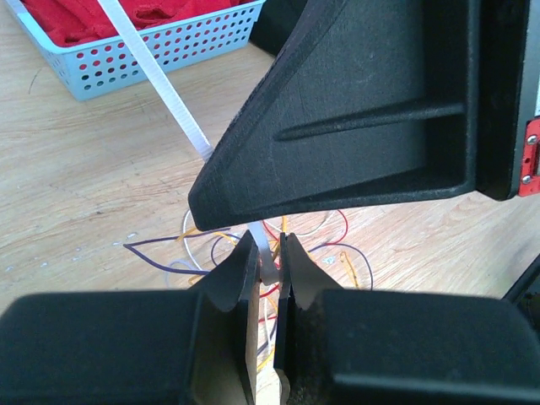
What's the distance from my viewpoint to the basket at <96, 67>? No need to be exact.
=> 363 mm.
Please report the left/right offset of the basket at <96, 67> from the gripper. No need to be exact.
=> 187 mm to the left.
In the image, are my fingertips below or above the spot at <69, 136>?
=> Below.
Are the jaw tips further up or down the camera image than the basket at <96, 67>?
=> Down.
